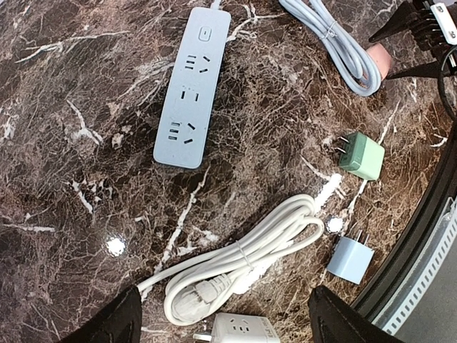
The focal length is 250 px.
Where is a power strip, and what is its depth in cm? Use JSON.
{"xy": [188, 106], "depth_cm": 21.5}
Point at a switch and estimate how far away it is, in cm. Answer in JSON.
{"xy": [205, 31], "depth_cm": 22.0}
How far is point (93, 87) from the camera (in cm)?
23.4
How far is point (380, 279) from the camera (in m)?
0.252
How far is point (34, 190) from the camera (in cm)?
22.1
